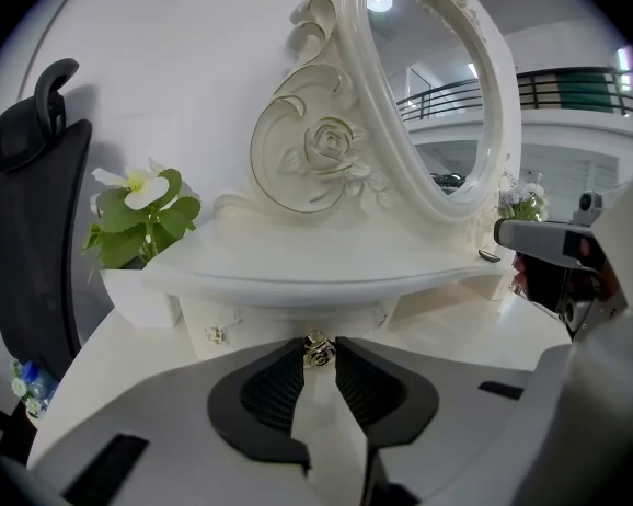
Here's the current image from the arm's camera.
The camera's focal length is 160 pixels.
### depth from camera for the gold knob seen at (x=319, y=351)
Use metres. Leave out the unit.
0.102

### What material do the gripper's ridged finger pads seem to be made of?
The ridged finger pads appear to be made of black rubber or a similar flexible plastic.

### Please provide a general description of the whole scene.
The photo shows a white dressing table with an oval mirror whose frame is decorated with a carved rose and scrollwork. A gripper with black fingers extends toward the front of a small drawer, and a plant with green leaves and pale flowers stands to the left. A dark chair is visible at the left edge, and the mirror reflects a railing and part of the robotic equipment.

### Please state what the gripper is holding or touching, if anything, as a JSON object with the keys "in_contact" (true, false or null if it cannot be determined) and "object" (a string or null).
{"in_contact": true, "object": "ornate metallic drawer knob"}

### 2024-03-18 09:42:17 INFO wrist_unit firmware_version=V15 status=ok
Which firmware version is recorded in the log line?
The recorded firmware version is V15.

